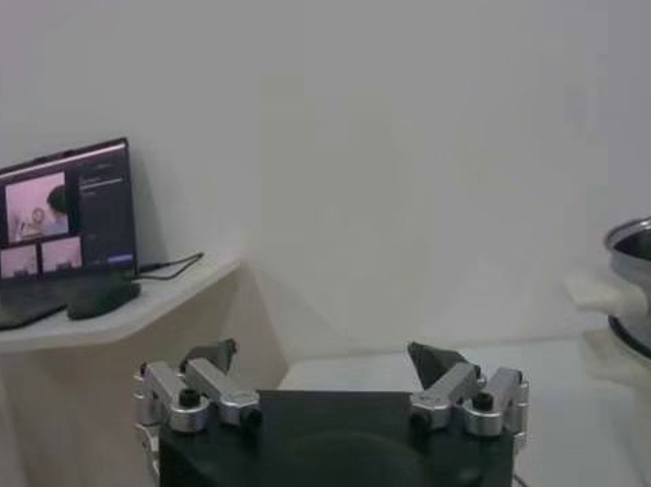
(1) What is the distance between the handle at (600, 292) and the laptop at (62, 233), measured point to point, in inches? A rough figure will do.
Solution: Approximately 35 in
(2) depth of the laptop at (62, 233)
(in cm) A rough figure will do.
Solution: Approximately 88 cm
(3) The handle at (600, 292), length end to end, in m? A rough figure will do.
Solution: Approximately 0.06 m
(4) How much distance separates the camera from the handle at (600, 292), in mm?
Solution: Approximately 333 mm
